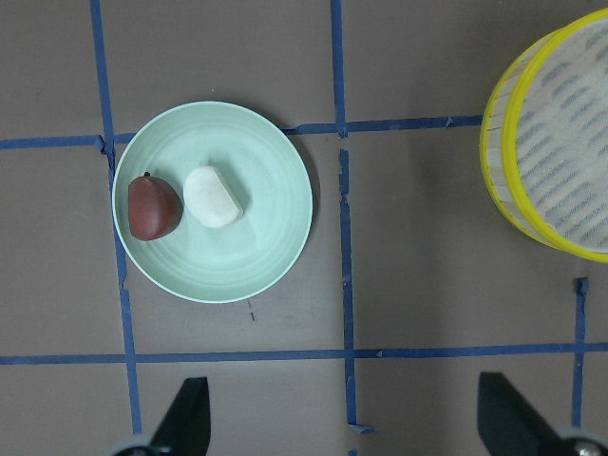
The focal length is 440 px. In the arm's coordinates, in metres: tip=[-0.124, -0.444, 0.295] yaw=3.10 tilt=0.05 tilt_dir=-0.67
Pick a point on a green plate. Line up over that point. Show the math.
Green plate: at (203, 265)
Going straight down, the gripper lands at: (333, 260)
Gap right in the picture ≈ -0.137 m
Gap up in the picture ≈ -0.003 m
Picture right, in the arm's axes = (cos(yaw), sin(yaw)) = (cos(3.10), sin(3.10)) = (-0.999, 0.042)
Picture up, in the arm's axes = (-sin(yaw), cos(yaw)) = (-0.042, -0.999)
Move = gap right × picture right + gap up × picture up = -0.137 × (-0.999, 0.042) + (-0.003) × (-0.042, -0.999) = (0.137, -0.003) m
Goal = tip + move = (-0.124, -0.444) + (0.137, -0.003) = (0.013, -0.447) m
Distance to move = √(0.137² + (-0.003)²) = 0.137 m
Lined up to begin with (within 0.02 m)? 0.137 ≥ 0.02, so no
